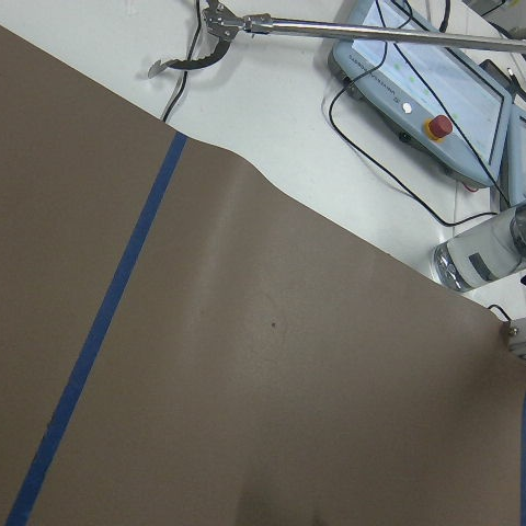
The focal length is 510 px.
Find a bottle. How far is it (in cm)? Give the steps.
Location: (511, 241)
Opposite edges: (488, 220), (513, 272)
Size in the image = √((513 − 488)² + (272 − 220)²) = 58 px
True size ≈ 6.5 cm
Depth = focal length × true size ÷ size in the image = 510 × 6.5 ÷ 58 = 57.2 cm
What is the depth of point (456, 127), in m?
0.707
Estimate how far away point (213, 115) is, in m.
0.567
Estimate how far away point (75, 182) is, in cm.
35.0
